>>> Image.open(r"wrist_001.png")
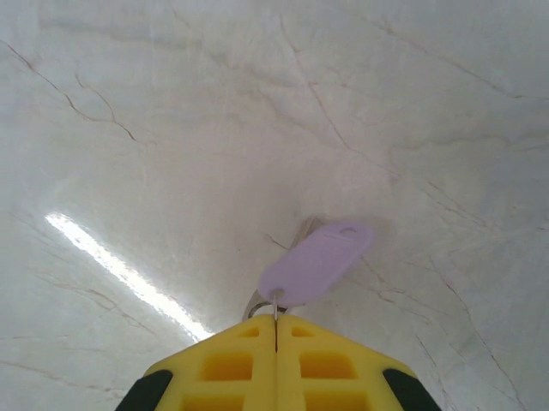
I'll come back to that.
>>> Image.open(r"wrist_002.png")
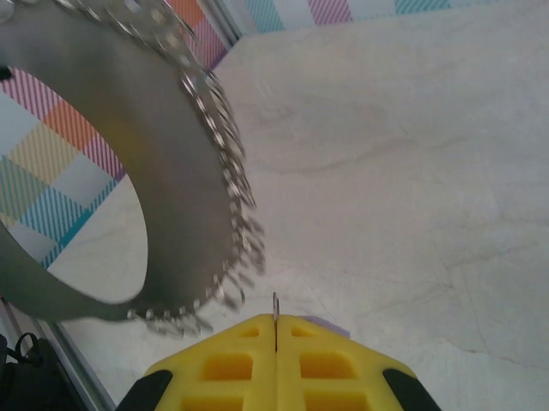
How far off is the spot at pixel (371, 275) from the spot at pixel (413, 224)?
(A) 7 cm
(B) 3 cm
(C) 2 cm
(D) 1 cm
A

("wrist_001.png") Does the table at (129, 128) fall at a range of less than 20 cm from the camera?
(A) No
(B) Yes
B

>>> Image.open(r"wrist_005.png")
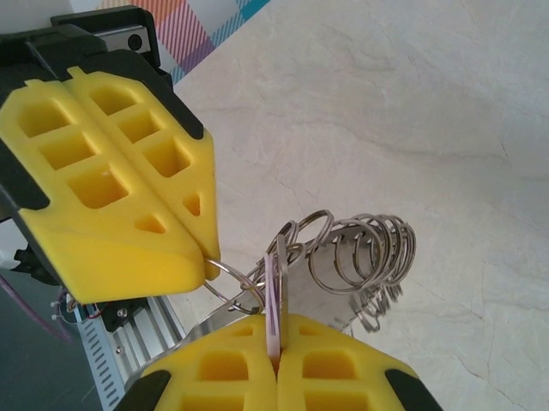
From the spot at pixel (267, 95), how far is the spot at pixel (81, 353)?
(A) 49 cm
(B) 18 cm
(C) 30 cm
A

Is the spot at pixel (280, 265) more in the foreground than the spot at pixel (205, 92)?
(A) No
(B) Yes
B

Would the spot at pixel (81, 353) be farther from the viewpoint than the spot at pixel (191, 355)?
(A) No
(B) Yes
B

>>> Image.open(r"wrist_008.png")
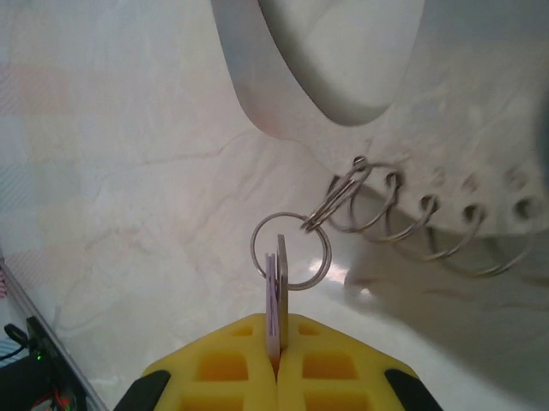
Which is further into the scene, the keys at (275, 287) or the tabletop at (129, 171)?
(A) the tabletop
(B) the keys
A

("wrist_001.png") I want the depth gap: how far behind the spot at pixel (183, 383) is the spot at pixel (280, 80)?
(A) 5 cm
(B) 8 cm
B

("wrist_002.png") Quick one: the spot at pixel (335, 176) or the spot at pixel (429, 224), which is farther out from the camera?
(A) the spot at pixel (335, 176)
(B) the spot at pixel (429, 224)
A

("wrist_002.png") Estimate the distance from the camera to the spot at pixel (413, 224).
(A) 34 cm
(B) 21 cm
A

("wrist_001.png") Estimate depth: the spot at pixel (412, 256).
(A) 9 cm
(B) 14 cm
B

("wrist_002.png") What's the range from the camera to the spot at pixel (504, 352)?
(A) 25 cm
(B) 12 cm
A

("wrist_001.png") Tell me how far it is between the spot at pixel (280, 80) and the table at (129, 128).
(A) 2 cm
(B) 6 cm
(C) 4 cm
B

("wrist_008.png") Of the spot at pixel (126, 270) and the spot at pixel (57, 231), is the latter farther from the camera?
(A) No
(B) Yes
B

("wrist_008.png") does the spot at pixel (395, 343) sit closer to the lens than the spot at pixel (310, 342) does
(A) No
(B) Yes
A

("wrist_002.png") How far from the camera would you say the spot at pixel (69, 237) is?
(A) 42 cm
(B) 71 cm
B

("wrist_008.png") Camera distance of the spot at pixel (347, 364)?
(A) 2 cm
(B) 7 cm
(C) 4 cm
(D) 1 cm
B

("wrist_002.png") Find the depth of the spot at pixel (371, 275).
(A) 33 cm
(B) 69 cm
A

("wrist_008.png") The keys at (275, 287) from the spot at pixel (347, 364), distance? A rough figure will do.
2 cm

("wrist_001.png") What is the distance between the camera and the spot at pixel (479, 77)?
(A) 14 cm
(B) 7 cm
A

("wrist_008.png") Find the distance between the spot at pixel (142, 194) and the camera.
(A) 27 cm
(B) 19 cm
B

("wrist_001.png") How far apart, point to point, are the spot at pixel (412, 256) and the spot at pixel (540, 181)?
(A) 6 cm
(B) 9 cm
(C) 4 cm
A

